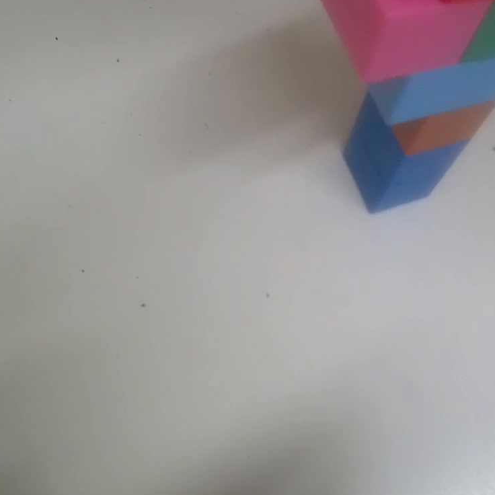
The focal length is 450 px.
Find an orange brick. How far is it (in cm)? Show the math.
Location: (442, 130)
Endpoints: (399, 141), (486, 118)
Span in the image = sqrt((486 - 399)**2 + (141 - 118)**2) = 90 px
Actual span ~ 3.4 cm
Distance from the camera = focal length * actual span / span in the image = 450 * 3.4 / 90 = 17.0 cm
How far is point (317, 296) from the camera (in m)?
0.175
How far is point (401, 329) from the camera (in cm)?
17.8
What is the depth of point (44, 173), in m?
0.170
